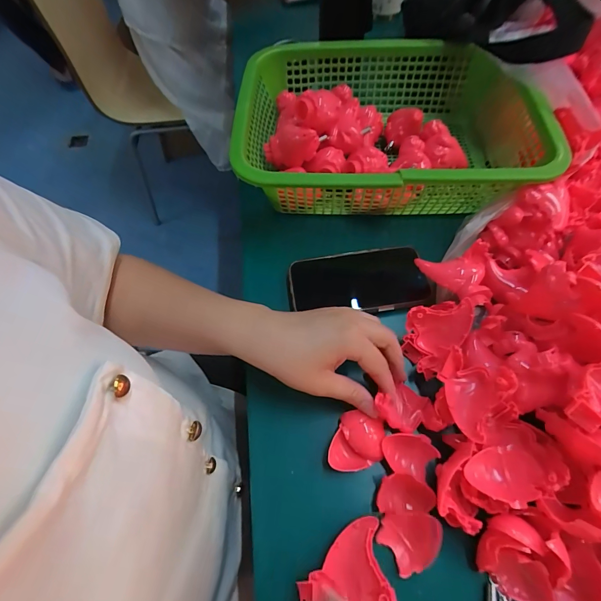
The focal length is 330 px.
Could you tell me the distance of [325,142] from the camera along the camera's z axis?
405mm

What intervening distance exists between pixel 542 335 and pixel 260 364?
0.764 feet

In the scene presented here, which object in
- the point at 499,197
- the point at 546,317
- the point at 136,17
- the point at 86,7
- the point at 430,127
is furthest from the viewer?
the point at 86,7

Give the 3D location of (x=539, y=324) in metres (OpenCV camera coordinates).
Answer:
(0.200, 0.020, 0.275)

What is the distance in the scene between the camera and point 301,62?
17.74 inches

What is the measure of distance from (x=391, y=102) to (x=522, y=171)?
0.249m

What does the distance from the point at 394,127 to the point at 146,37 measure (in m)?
0.790

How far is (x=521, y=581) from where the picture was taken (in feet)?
0.781

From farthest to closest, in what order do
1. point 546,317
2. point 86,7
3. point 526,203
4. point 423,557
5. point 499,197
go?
point 86,7 → point 499,197 → point 526,203 → point 546,317 → point 423,557

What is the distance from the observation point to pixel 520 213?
1.081 ft

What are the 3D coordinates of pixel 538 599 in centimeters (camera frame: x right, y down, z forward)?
(16.7, 20.8, 23.3)

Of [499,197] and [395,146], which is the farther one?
[395,146]

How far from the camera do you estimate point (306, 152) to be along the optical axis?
39.1cm

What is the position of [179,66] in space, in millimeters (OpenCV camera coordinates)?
(-322, -625, 877)

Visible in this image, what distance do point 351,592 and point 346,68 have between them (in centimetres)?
57.1

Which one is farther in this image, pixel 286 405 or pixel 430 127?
pixel 430 127

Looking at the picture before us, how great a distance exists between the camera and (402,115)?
1.399ft

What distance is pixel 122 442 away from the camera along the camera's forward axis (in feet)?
0.598

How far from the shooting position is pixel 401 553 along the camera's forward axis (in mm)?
250

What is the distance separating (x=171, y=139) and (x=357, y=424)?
144.6 centimetres

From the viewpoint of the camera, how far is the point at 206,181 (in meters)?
1.416

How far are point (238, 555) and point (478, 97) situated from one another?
623 mm

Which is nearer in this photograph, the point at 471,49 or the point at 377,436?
the point at 377,436
